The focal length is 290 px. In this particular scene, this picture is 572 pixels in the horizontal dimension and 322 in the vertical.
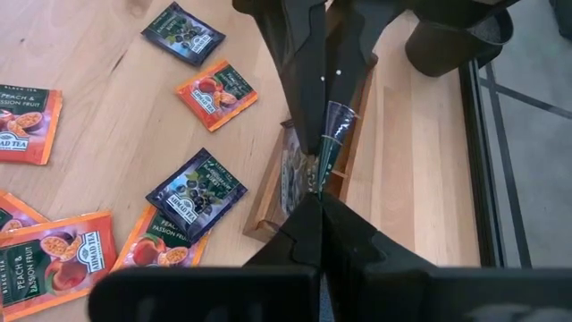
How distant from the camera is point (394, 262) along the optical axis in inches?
2.36

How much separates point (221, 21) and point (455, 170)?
0.382 meters

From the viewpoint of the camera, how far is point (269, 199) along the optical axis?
26.4cm

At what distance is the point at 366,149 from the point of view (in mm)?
380

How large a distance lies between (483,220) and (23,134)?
52.4cm

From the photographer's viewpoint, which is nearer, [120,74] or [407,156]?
[120,74]

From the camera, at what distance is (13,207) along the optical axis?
0.241 metres

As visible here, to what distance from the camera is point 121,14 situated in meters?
0.339

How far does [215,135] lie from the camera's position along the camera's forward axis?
0.323m

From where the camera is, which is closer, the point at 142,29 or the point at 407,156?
the point at 142,29

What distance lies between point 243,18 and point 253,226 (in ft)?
0.944

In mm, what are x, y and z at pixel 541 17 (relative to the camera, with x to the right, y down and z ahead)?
(2184, -1202, 2471)

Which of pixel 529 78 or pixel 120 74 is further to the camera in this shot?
pixel 529 78

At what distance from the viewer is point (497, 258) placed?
35.9cm

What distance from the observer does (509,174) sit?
1.686 m

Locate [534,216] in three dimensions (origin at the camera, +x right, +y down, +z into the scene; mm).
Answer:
(1405, 321, 1625)

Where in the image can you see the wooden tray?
[274,196]

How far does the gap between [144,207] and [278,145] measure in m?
0.150
